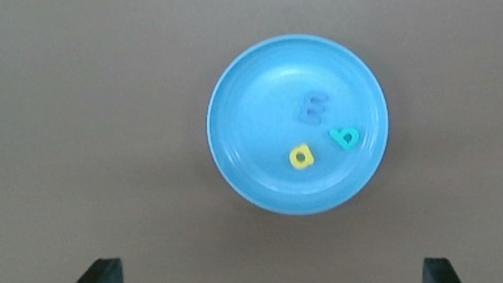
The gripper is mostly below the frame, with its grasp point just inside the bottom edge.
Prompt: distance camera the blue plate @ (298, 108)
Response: about 57.2 centimetres

